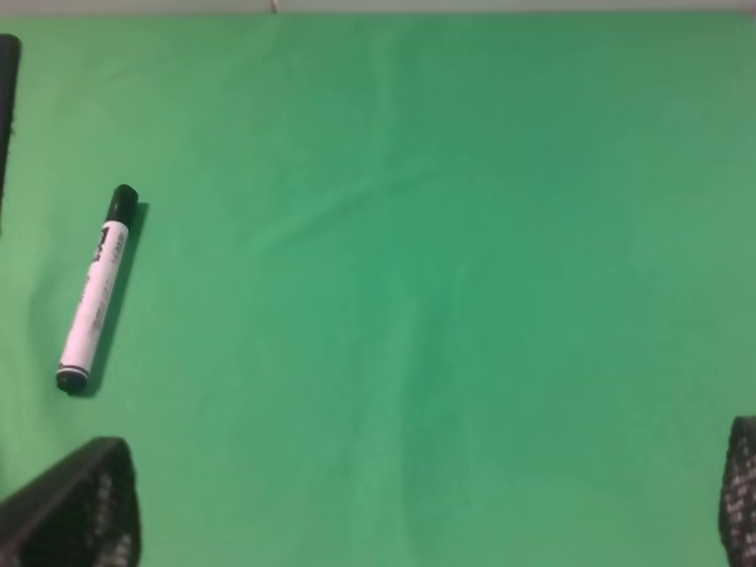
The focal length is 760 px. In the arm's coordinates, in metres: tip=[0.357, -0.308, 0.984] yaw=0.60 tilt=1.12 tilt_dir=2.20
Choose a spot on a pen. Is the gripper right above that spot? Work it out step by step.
Pen: at (95, 294)
Where the gripper would land: below the picture
Offset right in the picture ≈ -0.189 m
Offset up in the picture ≈ 0.223 m
Picture right, in the arm's axes = (cos(yaw), sin(yaw)) = (cos(0.60), sin(0.60)) = (0.825, 0.565)
Picture up, in the arm's axes = (-sin(yaw), cos(yaw)) = (-0.565, 0.825)
Move = offset right · picture right + offset up · picture up = -0.189 · (0.825, 0.565) + 0.223 · (-0.565, 0.825) = (-0.282, 0.077) m
Target = tip + move = (0.357, -0.308) + (-0.282, 0.077) = (0.075, -0.231) m
Distance to move = √((-0.282)² + 0.077²) = 0.292 m
Lined up (within 0.02 m)? 0.292 ≥ 0.02, so no
